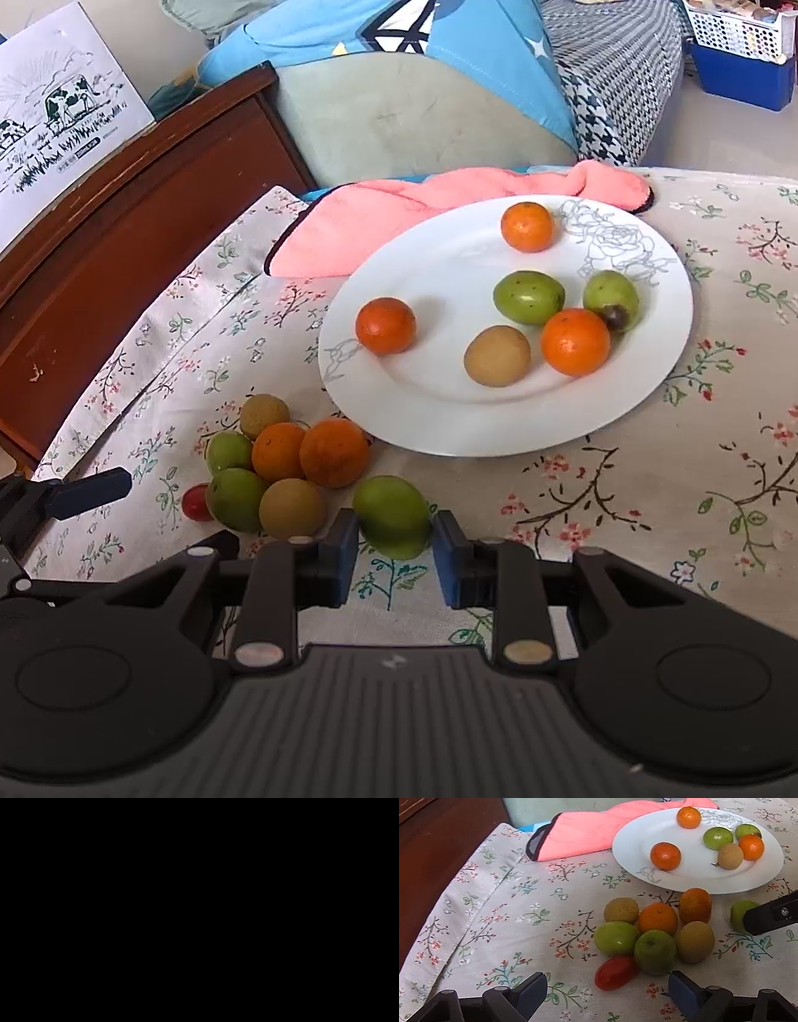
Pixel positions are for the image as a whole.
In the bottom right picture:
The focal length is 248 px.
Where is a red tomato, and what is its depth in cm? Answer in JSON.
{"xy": [616, 977], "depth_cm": 16.3}
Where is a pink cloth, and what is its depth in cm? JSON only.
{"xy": [595, 830], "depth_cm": 32.2}
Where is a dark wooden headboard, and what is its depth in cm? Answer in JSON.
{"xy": [411, 837], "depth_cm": 21.5}
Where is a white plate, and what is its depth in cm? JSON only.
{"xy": [764, 873], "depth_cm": 20.8}
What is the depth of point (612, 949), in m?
0.18
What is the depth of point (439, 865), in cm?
26.9
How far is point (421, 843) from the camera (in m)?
0.23
